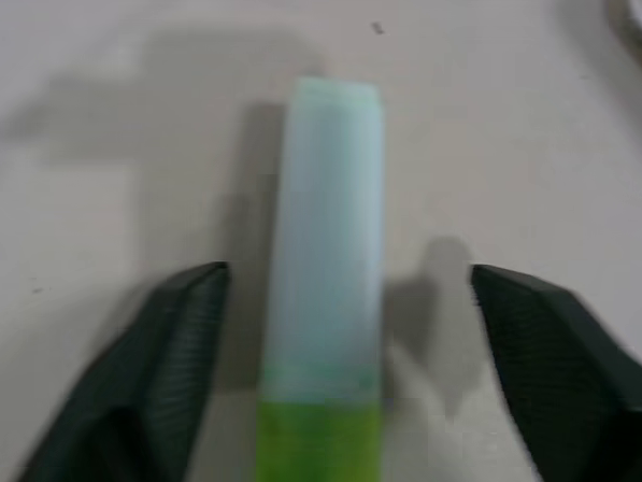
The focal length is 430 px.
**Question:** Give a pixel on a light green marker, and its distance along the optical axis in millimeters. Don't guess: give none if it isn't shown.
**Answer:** (327, 297), 87 mm

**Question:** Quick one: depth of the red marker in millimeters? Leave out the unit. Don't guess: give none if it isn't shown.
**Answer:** none

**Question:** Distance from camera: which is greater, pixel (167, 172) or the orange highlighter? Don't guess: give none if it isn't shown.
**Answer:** none

